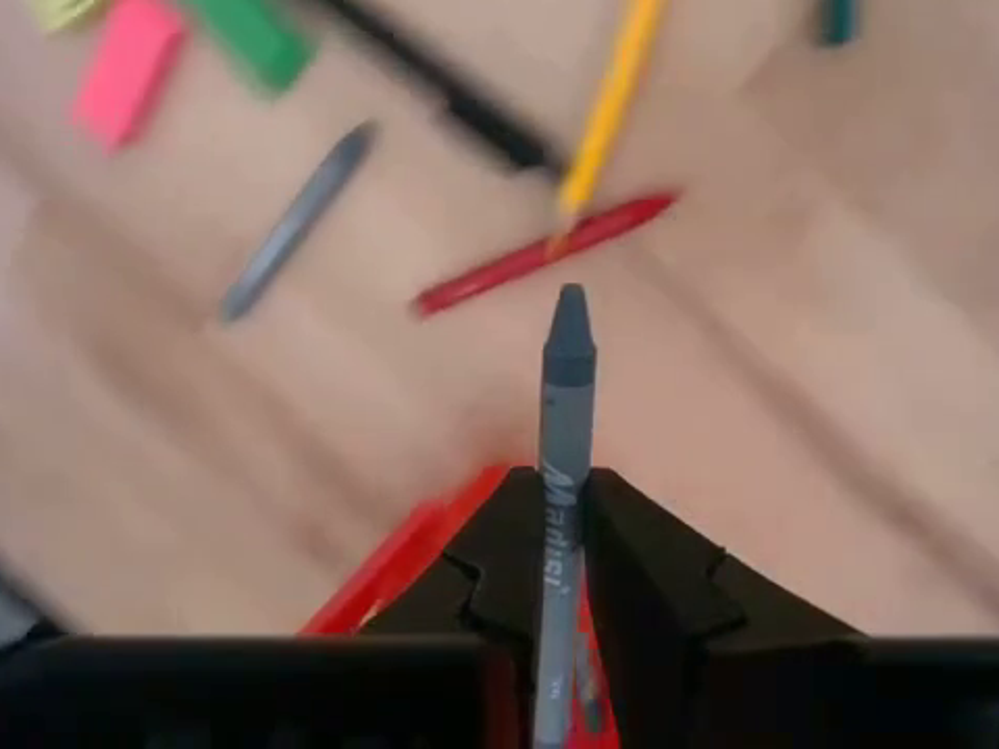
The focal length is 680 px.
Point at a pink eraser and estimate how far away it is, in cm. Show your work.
Position in the image: (127, 100)
Endpoints: (94, 57), (165, 87)
Size in pixels = √((165 − 94)² + (87 − 57)²) = 77 px
Physical size ≈ 2.4 cm
Depth = focal length × physical size ÷ size in pixels = 680 × 2.4 ÷ 77 = 21.2 cm
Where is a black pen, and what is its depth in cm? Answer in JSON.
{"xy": [450, 94], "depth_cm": 19.1}
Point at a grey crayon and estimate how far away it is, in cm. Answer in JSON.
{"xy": [567, 396], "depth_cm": 9.8}
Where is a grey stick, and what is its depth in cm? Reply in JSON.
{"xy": [292, 217], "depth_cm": 22.0}
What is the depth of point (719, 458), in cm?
21.4
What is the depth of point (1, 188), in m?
0.252
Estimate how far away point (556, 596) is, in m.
0.109
